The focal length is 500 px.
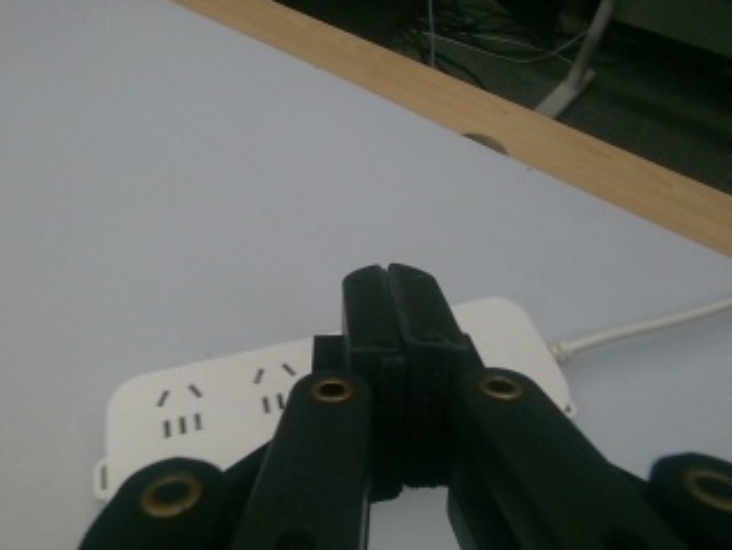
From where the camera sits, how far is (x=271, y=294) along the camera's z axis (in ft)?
0.944

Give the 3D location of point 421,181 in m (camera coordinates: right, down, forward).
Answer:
(0.038, -0.066, 0.359)

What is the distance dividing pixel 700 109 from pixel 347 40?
1.595 meters

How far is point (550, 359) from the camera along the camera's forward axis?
0.246 meters

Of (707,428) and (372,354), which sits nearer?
(372,354)

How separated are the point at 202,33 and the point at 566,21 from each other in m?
1.656

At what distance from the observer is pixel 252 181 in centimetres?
34.2

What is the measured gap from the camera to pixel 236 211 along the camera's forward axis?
324mm

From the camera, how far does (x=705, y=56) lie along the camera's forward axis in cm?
169.1

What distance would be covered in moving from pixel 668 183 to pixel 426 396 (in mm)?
420

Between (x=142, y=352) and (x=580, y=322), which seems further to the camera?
(x=580, y=322)

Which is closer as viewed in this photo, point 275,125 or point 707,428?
point 707,428

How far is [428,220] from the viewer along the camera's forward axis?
1.105 feet

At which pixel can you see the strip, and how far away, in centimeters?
(211,403), 21.2 centimeters

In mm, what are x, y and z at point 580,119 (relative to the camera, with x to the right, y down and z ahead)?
(638, -466, 1543)

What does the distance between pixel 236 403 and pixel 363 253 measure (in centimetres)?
13.4

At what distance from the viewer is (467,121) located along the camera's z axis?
435 millimetres

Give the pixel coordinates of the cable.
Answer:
(673, 320)

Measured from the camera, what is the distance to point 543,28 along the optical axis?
173.3 centimetres
